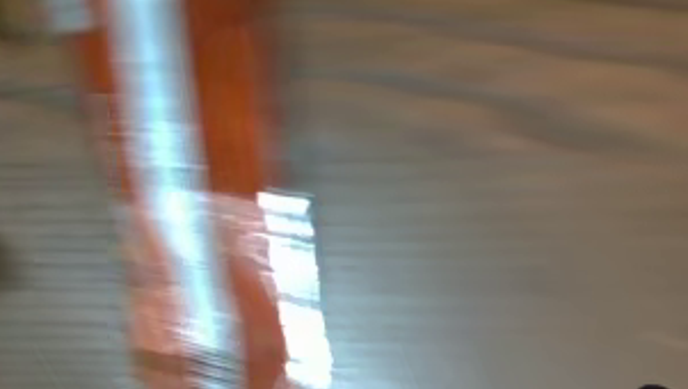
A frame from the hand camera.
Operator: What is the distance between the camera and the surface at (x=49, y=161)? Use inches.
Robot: Around 6.9 inches.
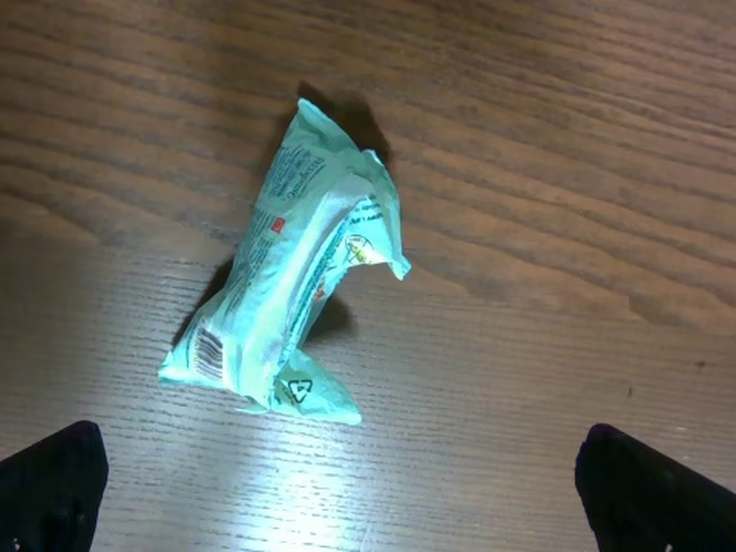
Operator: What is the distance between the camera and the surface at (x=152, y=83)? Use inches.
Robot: Around 7.5 inches.
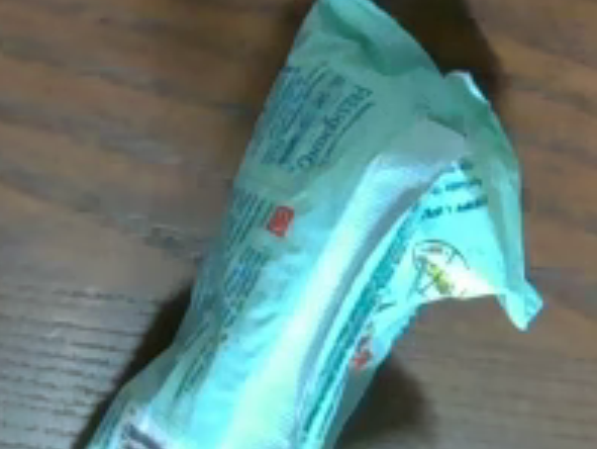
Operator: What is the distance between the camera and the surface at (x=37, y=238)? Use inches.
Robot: Around 8.4 inches.
